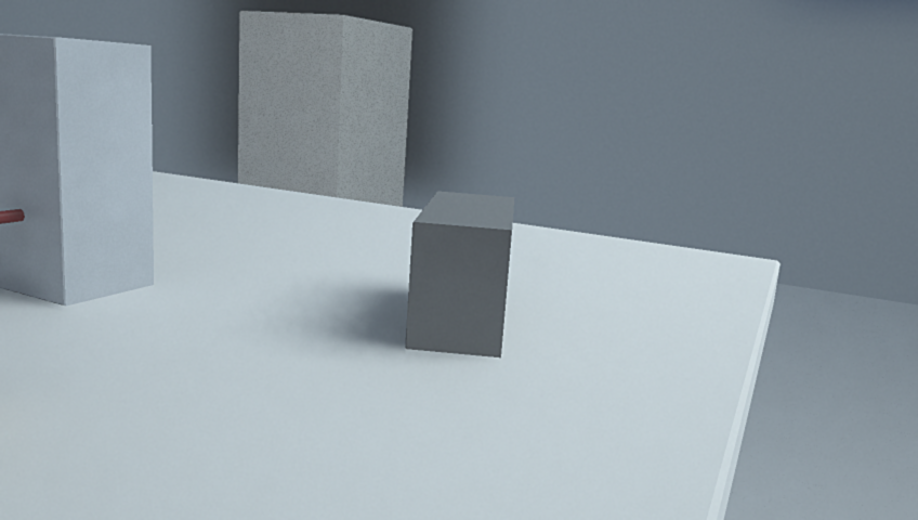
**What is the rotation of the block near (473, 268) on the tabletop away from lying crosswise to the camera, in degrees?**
86°

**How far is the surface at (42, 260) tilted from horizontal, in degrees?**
90°

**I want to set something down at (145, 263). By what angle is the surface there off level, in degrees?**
90°

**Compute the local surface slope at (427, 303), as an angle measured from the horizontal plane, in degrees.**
90°

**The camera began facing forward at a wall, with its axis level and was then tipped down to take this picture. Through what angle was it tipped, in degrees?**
13°

